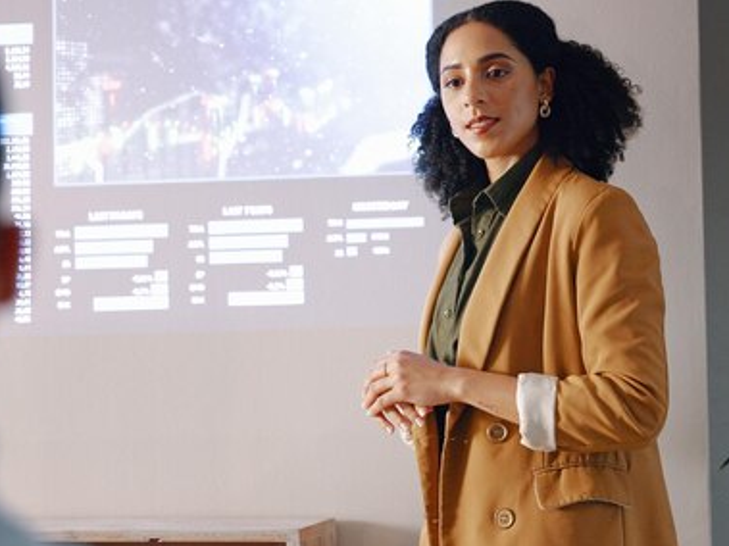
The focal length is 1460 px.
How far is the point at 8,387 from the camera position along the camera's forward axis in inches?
130

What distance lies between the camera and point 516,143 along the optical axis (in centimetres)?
204

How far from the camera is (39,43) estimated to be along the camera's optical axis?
10.8 ft

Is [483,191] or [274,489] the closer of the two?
[483,191]

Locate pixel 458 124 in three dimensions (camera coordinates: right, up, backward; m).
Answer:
(0.13, 0.21, -2.06)

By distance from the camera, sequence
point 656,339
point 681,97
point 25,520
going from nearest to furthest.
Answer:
point 25,520 < point 656,339 < point 681,97

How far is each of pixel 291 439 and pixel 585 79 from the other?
137 cm

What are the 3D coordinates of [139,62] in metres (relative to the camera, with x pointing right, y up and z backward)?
(-0.50, 0.47, -3.29)

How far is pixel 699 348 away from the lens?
305 centimetres

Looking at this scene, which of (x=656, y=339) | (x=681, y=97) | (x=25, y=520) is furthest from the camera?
(x=681, y=97)

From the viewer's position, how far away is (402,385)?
1905 millimetres

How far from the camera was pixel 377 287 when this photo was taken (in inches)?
124

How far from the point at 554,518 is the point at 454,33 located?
0.71 meters

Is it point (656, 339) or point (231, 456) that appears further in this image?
point (231, 456)

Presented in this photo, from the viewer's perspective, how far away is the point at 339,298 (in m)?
3.16

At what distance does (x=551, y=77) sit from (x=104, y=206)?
4.74 ft

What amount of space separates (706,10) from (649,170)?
24.9 inches

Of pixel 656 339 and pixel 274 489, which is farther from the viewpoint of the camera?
pixel 274 489

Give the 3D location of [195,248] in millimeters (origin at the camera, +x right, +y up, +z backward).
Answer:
(-371, 53, -3218)

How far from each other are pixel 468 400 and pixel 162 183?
1539mm

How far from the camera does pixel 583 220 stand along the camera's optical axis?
1.87 metres

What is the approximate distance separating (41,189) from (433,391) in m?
1.64

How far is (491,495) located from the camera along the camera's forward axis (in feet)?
6.23
